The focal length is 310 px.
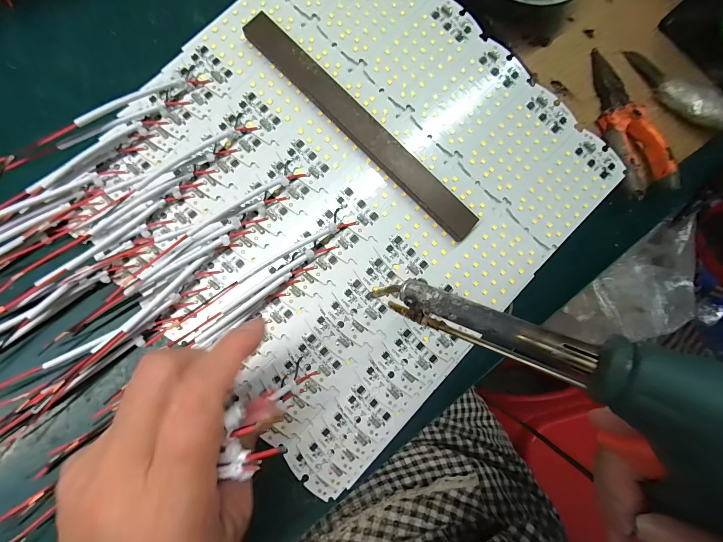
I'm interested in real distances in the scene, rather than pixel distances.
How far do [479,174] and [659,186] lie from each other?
18.4 centimetres

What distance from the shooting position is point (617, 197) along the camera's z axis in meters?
0.277

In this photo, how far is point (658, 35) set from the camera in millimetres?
319

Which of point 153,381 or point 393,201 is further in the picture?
point 393,201

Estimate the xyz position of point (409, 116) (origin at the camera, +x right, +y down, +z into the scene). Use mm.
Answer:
(36, -116, 234)

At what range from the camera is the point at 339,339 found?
22.3 centimetres

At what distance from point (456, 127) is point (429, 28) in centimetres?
8.0

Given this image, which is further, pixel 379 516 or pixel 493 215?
pixel 379 516

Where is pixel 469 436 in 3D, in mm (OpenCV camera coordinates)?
(116, 177, 335)

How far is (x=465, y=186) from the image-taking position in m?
0.231

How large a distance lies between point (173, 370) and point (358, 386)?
129 millimetres

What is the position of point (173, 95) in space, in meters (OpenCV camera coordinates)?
(-0.136, -0.127, 0.227)

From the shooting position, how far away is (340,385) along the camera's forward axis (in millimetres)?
221

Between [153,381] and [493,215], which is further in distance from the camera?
[493,215]

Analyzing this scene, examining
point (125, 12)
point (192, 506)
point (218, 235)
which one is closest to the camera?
point (192, 506)

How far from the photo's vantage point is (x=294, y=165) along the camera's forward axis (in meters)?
0.227

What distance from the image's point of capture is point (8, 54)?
24.2 centimetres

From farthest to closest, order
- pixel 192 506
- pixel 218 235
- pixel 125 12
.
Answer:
pixel 125 12, pixel 218 235, pixel 192 506

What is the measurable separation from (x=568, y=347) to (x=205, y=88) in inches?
10.90

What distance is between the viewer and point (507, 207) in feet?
0.764

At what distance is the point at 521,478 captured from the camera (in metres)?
0.329

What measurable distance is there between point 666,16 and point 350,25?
32.8 centimetres

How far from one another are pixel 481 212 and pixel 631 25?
288mm
